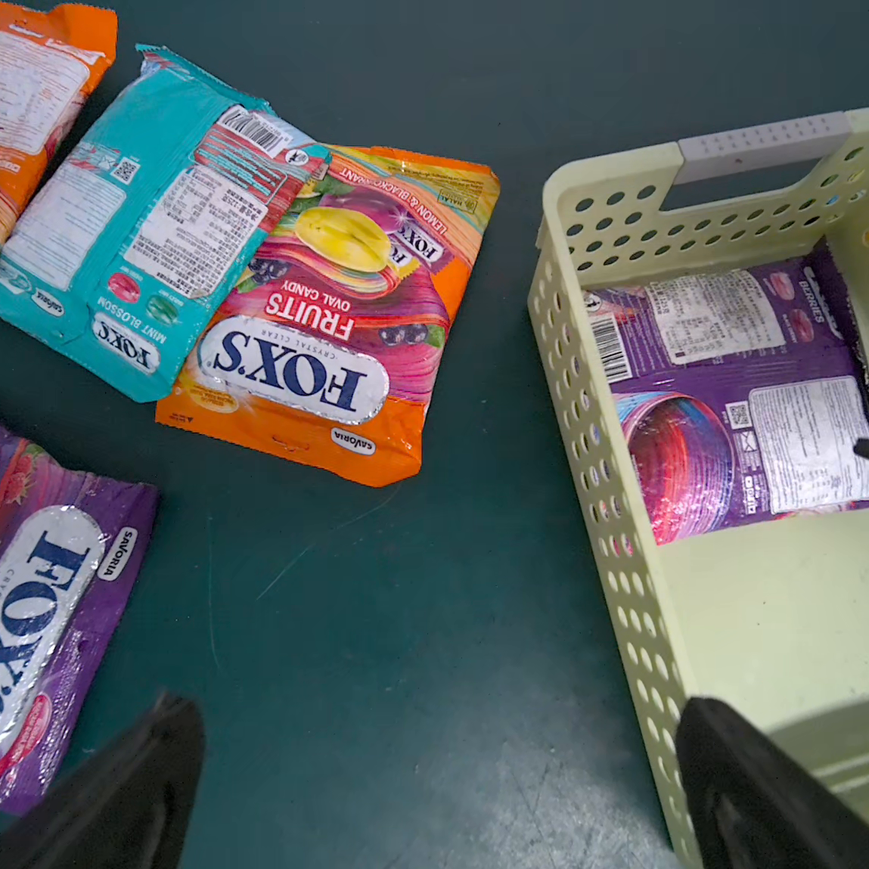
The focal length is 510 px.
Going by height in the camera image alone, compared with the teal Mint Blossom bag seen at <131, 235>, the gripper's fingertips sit lower.
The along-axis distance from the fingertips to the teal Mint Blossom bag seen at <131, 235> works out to 209 mm.
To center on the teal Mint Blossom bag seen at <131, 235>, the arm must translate left.
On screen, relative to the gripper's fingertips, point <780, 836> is lower.
